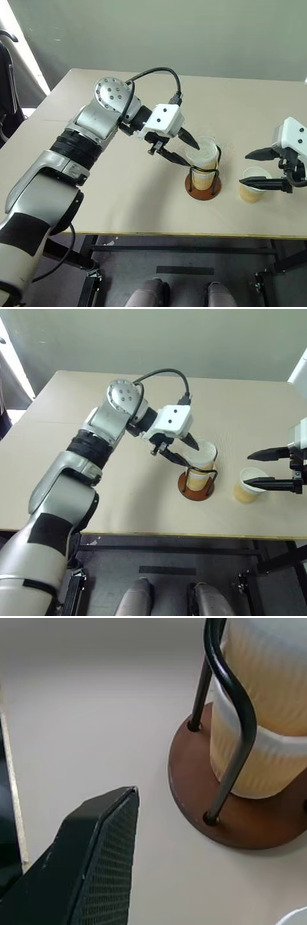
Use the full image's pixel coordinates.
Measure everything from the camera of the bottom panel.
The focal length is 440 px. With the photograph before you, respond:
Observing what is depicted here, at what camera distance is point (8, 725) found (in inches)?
11.60

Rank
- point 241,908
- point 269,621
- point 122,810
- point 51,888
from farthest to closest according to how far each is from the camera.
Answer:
point 241,908
point 269,621
point 122,810
point 51,888

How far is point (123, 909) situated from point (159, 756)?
20.7 cm

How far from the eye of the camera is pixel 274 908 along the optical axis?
25.5cm

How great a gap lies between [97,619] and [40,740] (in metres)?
0.108

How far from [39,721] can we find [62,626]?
82mm

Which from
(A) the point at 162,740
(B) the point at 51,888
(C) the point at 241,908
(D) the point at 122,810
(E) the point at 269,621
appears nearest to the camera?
(B) the point at 51,888

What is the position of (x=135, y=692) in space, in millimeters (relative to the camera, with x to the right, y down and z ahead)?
(-12, -56, 311)

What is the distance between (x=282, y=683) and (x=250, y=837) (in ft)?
0.384

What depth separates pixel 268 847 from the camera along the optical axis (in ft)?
0.859

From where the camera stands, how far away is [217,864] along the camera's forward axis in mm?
264

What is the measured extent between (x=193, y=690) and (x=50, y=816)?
5.14 inches

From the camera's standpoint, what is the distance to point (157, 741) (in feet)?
0.972

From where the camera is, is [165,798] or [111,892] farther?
[165,798]

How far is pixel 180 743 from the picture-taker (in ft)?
0.942

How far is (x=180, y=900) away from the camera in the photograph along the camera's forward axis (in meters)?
0.254

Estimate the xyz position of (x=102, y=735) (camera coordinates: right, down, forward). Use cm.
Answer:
(-3.3, -2.4, 29.5)

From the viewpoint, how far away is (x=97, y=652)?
12.71 inches

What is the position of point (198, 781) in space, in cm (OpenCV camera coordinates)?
(2.8, 0.6, 27.6)

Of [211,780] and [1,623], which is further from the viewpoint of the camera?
[1,623]

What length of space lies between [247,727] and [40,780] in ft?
0.504

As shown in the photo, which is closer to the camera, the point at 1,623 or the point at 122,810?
the point at 122,810

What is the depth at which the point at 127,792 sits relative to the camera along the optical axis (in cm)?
10.2
